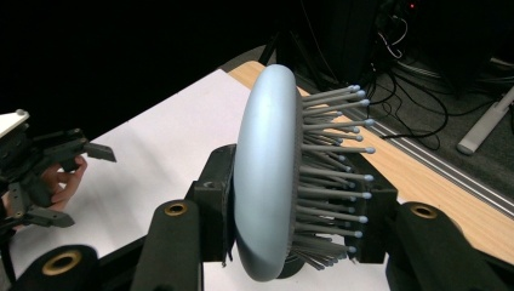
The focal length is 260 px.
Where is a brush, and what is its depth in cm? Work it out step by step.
Pixel: (280, 233)
Edges: (234, 171), (372, 177)
Span in the image = sqrt((372 - 234)^2 + (177 - 171)^2) = 138 px
Real span: about 4.0 cm
Distance from the camera = focal length * real span / span in the image = 260 * 4.0 / 138 = 7.5 cm
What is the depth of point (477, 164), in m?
1.182
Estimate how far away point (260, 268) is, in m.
0.075
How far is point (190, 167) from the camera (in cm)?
47.5
